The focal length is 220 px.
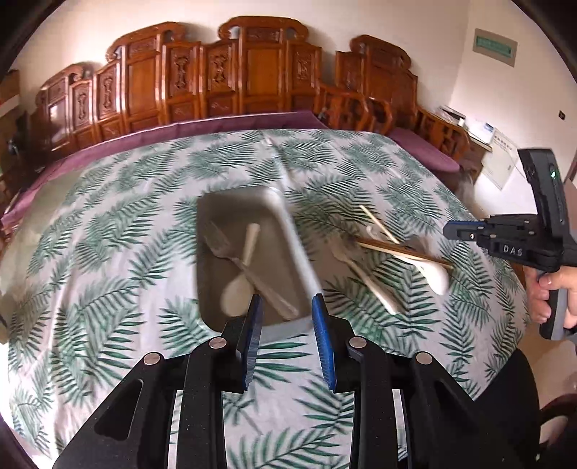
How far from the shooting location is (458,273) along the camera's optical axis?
12.55 inches

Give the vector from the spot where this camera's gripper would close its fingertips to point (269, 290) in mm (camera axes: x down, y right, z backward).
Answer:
(21, -22, -137)

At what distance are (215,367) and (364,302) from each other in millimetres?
242

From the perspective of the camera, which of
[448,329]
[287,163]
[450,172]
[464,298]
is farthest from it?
[450,172]

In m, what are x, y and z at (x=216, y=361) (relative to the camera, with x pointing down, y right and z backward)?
(0.042, -0.026, -0.070)

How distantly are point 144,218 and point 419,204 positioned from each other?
57.7 cm

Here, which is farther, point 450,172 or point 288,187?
point 450,172

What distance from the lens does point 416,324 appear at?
25.3 centimetres

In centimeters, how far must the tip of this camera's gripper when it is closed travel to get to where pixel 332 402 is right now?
14.8

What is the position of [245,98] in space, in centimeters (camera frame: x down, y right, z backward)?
(-84.0, -24.2, -105.2)

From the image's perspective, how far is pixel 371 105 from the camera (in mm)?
719

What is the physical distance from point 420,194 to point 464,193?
58.40 inches

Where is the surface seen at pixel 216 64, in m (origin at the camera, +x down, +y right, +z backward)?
(-1.013, -0.400, -0.883)

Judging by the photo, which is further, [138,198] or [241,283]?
[138,198]

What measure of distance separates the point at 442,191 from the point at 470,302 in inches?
14.77

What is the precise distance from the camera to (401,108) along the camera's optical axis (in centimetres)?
125.2

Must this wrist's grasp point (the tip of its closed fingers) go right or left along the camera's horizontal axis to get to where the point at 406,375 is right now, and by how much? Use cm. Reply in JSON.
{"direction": "right", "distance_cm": 4.4}

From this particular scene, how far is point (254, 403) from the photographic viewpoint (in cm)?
18.1

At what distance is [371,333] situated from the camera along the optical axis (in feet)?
0.799

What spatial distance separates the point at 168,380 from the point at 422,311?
1.035 ft

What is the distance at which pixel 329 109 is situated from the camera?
1020mm

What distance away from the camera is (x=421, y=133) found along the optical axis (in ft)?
4.180

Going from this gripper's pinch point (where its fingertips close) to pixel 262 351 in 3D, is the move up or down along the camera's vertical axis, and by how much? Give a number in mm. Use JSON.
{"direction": "down", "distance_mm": 81}

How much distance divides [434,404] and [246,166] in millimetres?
500

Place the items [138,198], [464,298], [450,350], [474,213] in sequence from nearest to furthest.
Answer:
[450,350], [464,298], [138,198], [474,213]

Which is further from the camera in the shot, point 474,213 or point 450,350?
point 474,213

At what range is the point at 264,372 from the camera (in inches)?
8.08
